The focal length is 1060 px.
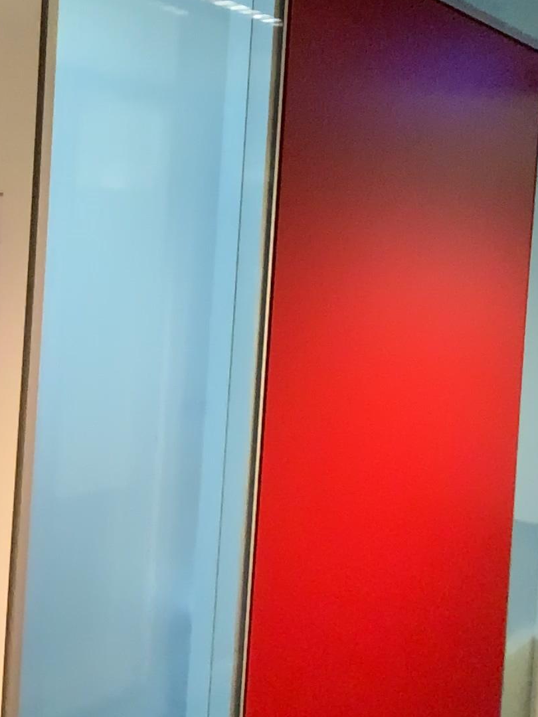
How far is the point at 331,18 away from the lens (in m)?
1.67

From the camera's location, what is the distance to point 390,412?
1964mm

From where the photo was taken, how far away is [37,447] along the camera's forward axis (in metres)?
1.38

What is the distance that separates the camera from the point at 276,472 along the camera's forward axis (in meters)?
1.70

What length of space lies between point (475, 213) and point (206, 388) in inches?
33.1

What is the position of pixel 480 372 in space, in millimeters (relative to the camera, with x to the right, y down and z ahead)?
(457, 31, 2294)

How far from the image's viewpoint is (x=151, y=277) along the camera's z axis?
5.10ft

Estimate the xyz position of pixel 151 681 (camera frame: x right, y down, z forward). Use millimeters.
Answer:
(-176, 485, 1658)

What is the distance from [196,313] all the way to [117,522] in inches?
12.9

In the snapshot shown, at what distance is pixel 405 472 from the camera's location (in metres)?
2.04

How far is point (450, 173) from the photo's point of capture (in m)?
2.06

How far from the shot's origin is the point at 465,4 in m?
2.94

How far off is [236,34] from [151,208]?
0.98 ft

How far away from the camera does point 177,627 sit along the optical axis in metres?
1.68

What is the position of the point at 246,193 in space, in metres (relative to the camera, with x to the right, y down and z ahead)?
(-0.03, -0.25, 1.59)
